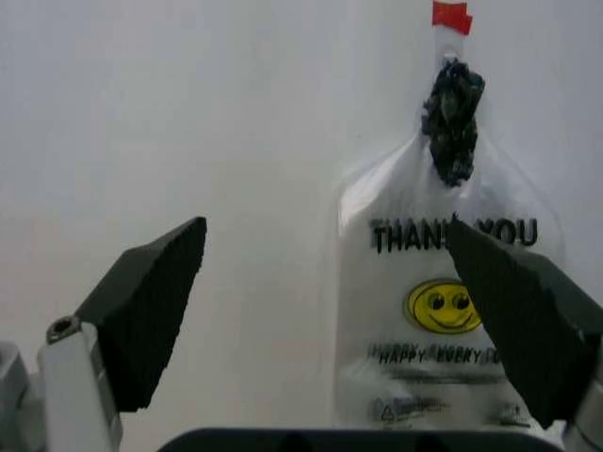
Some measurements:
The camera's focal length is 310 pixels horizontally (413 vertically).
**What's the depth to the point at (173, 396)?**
~49.4 cm

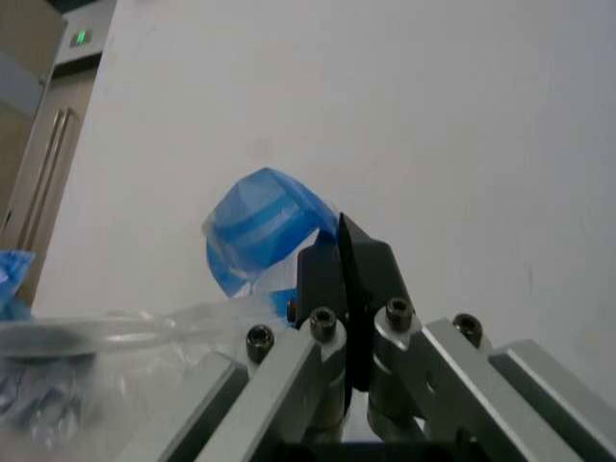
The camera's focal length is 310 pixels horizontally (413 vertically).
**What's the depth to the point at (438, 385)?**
~7.3 cm

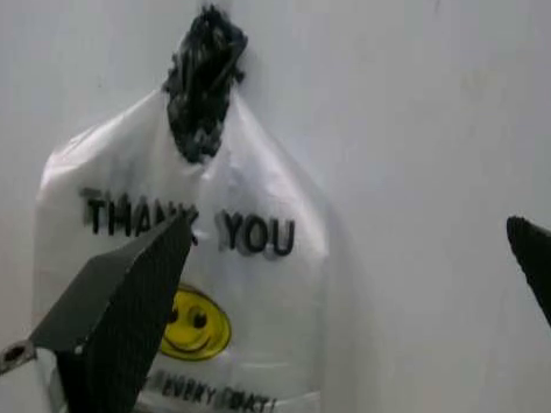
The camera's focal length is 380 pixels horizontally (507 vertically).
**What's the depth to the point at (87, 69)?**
~47.7 cm

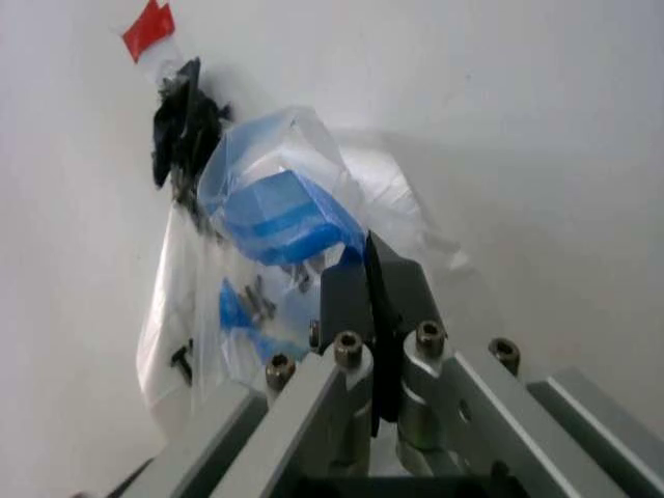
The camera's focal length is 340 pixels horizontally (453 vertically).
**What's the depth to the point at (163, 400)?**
~36.1 cm

